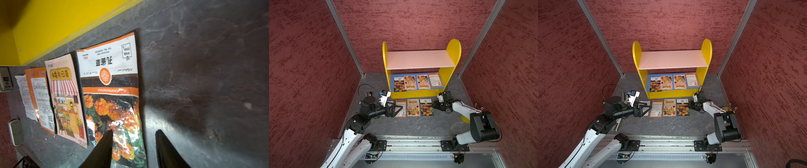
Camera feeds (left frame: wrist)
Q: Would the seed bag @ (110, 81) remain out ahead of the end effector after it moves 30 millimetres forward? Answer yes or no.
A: Yes
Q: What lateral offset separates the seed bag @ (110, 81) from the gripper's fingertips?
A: Left by 0.03 metres
